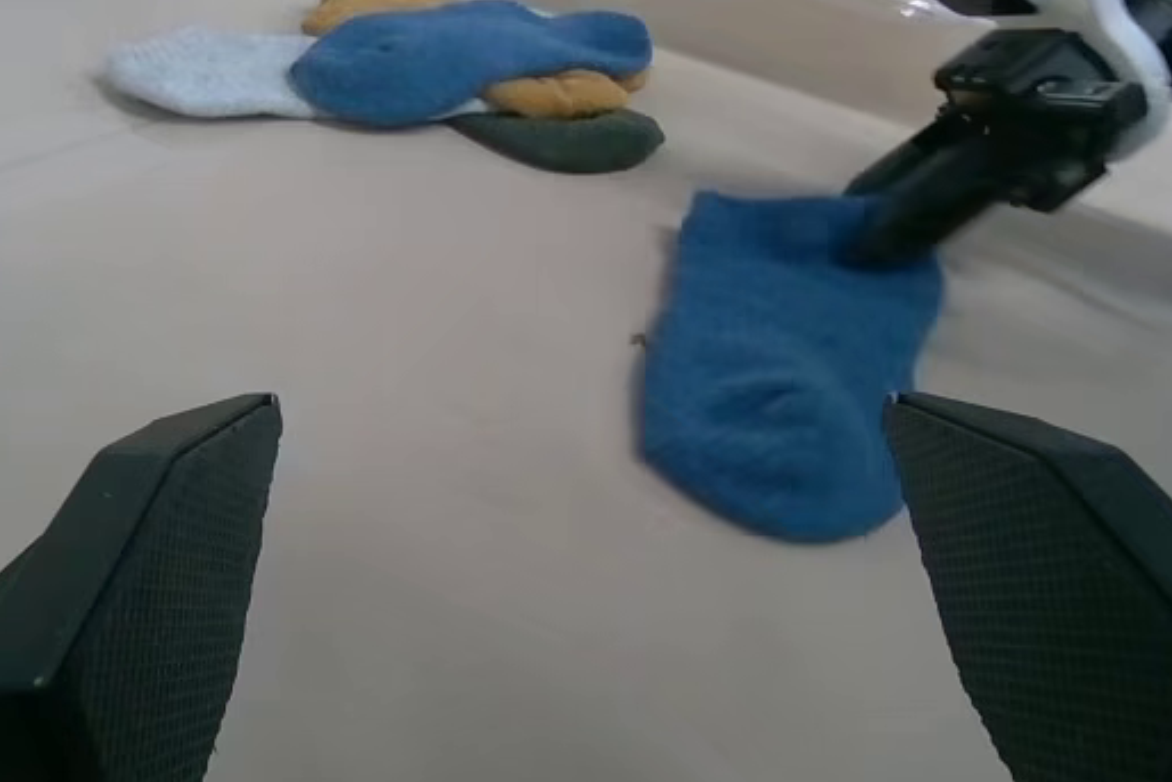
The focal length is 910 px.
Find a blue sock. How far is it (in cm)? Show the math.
Location: (780, 347)
Endpoints: (652, 333), (912, 386)
Apparent size = sqrt((912 - 652)**2 + (386 - 333)**2) = 265 px
Actual size ~ 7.7 cm
Distance = focal length * actual size / apparent size = 910 * 7.7 / 265 = 26.4 cm
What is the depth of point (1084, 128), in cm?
27.9
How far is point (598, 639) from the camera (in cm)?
17.7
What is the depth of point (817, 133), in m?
0.427
